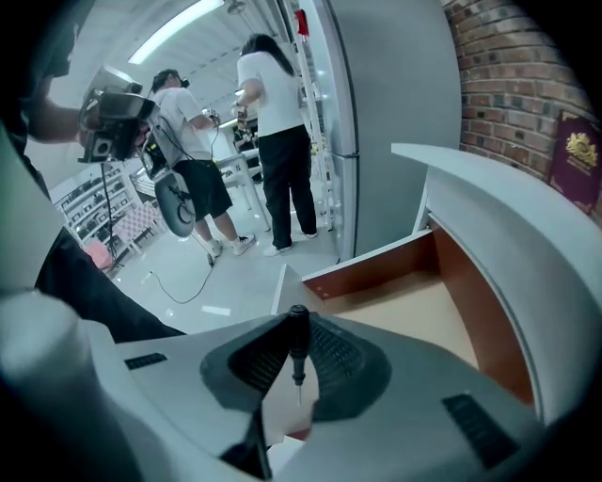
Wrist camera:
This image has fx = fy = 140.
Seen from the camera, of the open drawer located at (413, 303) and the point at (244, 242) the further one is the point at (244, 242).
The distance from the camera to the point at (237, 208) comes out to 82.9 inches.
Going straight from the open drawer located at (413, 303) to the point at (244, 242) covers 49.8 inches.
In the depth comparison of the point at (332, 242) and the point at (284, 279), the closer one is the point at (284, 279).
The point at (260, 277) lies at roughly 39.8 inches from the camera.
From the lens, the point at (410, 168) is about 17.1 inches away.
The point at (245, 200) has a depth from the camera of 79.6 inches.
